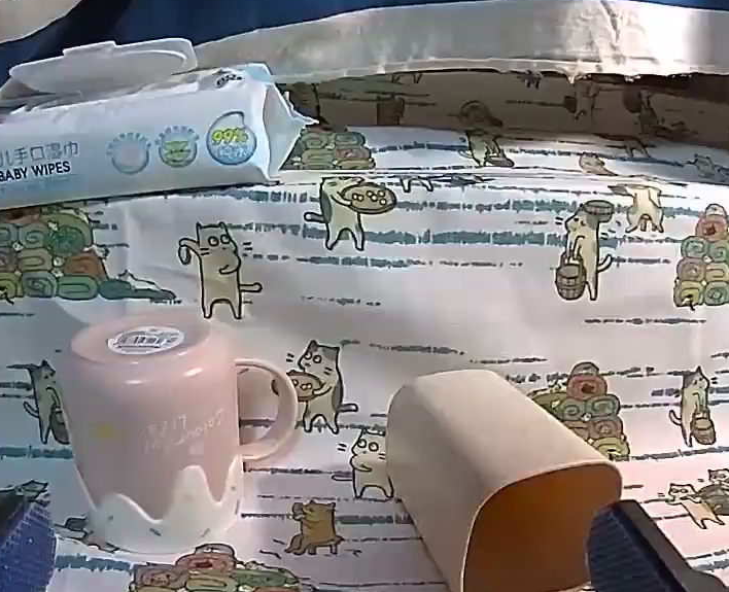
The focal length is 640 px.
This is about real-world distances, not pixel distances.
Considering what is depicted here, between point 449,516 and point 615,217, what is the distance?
0.652 ft

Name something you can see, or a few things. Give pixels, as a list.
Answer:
- beige tumbler (499, 495)

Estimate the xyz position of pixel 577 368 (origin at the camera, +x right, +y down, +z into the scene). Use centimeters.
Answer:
(12.4, 4.1, 35.1)

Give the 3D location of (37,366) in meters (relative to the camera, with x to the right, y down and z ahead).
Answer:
(-0.183, 0.039, 0.321)

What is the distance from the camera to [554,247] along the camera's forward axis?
33.4 cm

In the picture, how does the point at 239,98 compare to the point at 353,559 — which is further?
the point at 239,98

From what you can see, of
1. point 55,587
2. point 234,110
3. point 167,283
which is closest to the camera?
point 55,587

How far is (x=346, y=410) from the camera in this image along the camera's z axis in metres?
0.346

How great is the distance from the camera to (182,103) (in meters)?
0.288

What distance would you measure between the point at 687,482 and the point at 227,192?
296 millimetres

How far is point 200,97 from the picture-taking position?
290 millimetres

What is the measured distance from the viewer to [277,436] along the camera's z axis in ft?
1.083

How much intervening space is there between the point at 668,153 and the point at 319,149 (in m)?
0.259

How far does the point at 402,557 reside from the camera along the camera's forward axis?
264mm

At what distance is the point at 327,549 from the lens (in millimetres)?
270

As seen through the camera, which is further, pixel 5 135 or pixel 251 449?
pixel 251 449

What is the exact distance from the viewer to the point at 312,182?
0.326 meters

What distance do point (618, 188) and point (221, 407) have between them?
0.243 meters
